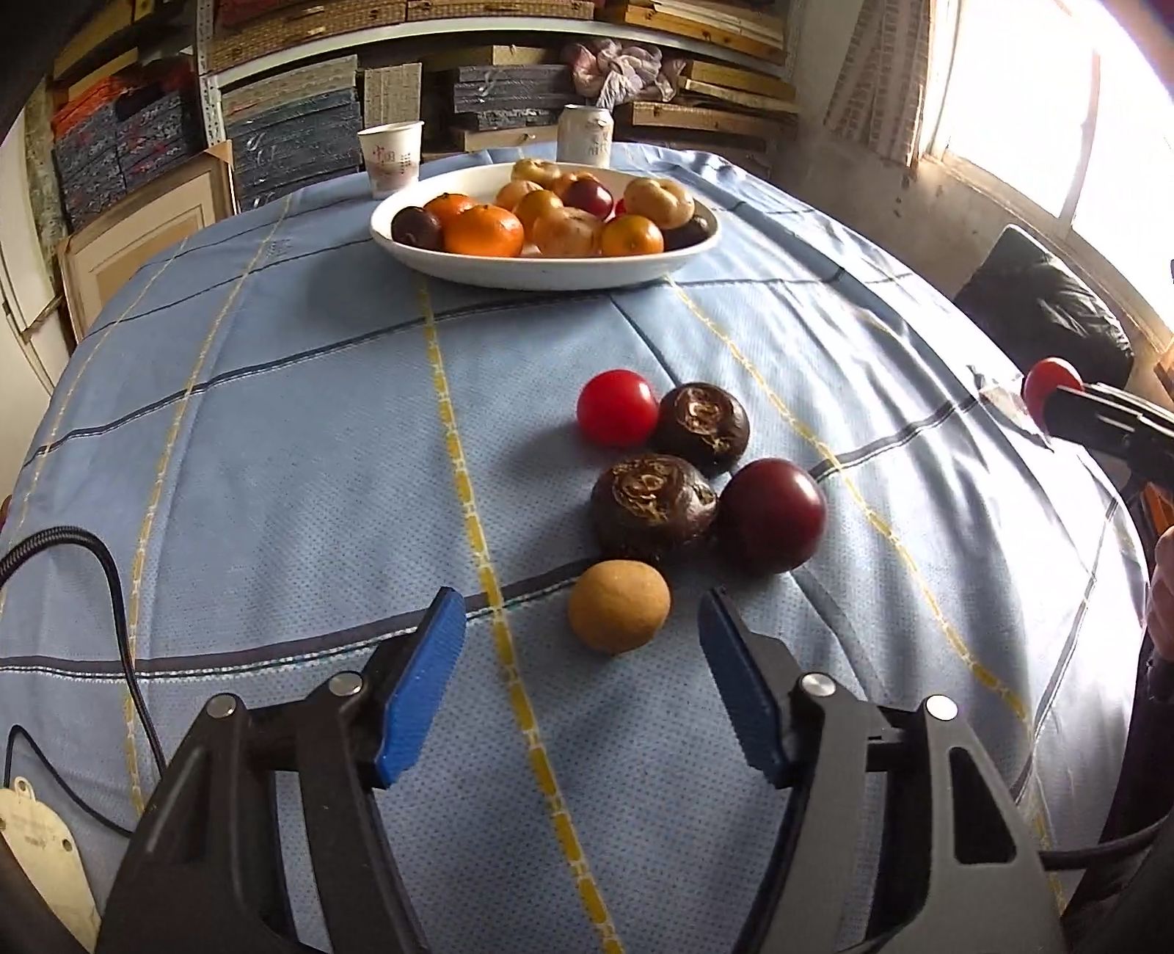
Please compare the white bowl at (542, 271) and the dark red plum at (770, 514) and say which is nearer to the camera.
The dark red plum.
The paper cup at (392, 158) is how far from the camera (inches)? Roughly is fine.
Maybe 14 in.
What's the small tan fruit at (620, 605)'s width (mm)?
I'd say 27 mm.
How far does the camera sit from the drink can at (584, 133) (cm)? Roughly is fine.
The camera is 41 cm from the drink can at (584, 133).
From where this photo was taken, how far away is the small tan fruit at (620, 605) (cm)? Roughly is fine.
I'd estimate 12 cm.
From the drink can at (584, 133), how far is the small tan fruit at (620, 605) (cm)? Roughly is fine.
They're about 52 cm apart.
